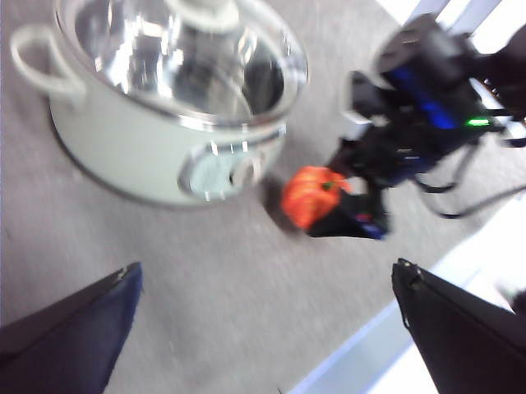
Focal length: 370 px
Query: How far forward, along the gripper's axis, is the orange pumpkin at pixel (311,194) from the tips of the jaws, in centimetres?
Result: Estimated 25.6 cm.
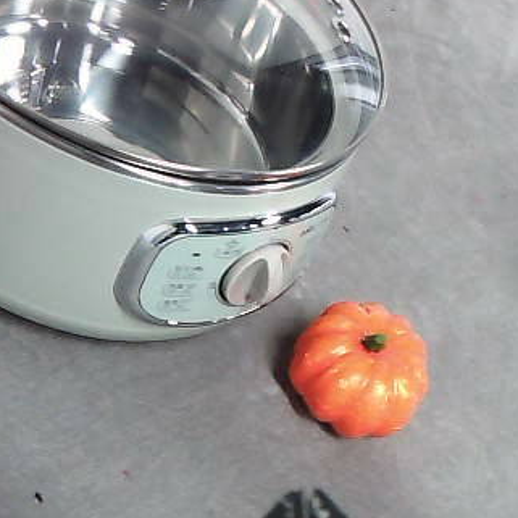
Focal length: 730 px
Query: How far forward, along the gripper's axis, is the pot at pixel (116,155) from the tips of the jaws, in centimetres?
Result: Estimated 18.3 cm.
